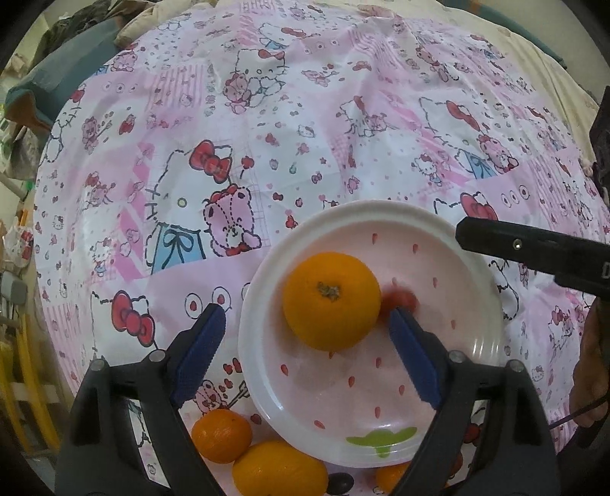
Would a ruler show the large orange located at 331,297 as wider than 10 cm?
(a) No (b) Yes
a
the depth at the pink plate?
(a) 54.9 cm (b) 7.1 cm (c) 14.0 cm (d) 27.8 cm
c
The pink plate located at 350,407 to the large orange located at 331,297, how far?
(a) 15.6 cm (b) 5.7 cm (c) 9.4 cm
c
